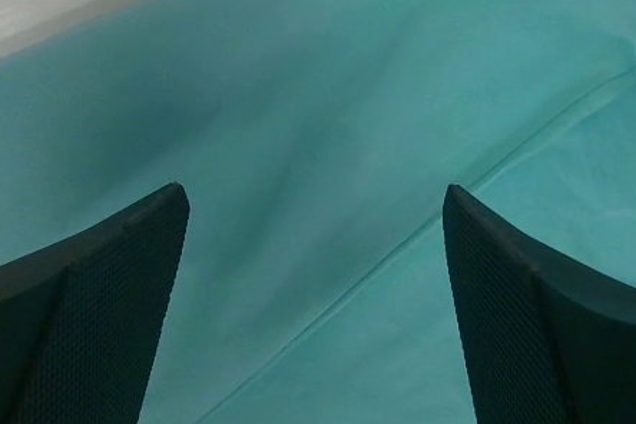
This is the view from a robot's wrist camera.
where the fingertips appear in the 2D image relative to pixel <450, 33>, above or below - below
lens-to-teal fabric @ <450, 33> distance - 226 millimeters
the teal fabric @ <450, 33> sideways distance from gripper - right by 52 millimeters
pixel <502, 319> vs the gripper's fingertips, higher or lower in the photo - lower
